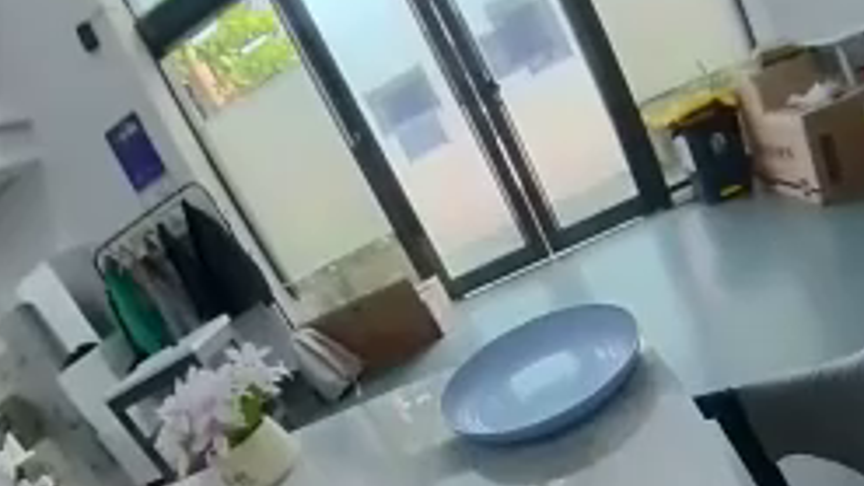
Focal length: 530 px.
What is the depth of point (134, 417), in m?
2.379
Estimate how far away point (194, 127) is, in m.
2.977
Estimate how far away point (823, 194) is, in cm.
221.7
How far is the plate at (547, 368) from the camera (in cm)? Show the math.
Physical size ~ 23.8 cm
Opposite edges: (450, 425), (637, 331)
Size in the image = sqrt((637 - 450)**2 + (425 - 331)**2) = 209 px
Depth = focal length * physical size / size in the image = 530 * 23.8 / 209 = 60.4 cm
